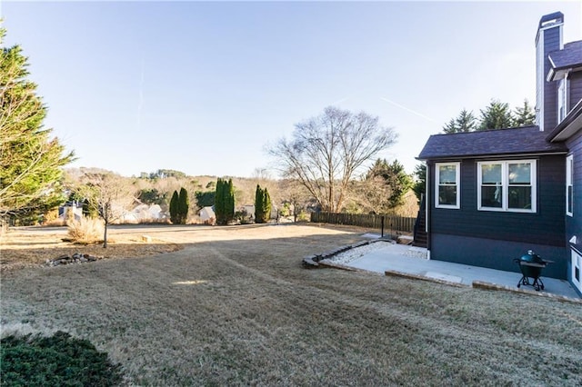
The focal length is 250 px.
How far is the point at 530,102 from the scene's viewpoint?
2003 centimetres

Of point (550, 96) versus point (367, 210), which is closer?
point (550, 96)

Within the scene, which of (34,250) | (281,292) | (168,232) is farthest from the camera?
(168,232)

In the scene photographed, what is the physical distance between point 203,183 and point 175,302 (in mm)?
36082

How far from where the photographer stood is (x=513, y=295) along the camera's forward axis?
16.0ft

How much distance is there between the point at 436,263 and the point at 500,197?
265 cm

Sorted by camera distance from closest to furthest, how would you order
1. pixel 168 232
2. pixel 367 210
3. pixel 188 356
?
pixel 188 356 → pixel 168 232 → pixel 367 210

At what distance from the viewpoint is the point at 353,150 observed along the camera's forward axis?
67.9ft

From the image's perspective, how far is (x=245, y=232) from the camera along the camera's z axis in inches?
609

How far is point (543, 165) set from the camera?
21.8 feet

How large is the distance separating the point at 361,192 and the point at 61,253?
702 inches

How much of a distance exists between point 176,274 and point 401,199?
18.6 metres

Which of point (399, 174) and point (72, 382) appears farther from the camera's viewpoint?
point (399, 174)

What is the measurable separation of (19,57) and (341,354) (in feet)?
49.2

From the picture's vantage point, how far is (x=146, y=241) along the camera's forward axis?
10797mm

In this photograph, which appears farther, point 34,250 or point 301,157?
point 301,157

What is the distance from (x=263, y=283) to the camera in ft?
18.1

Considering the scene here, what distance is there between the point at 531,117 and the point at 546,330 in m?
23.6

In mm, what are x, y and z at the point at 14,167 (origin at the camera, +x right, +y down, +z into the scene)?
(-9573, -896, 8609)

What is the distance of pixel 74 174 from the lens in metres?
16.9

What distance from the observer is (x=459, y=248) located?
7.88 meters

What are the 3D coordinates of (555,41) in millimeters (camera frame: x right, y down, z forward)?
(7902, -4556, 7449)

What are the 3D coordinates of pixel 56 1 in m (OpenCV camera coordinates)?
(-6.67, -5.48, 7.09)
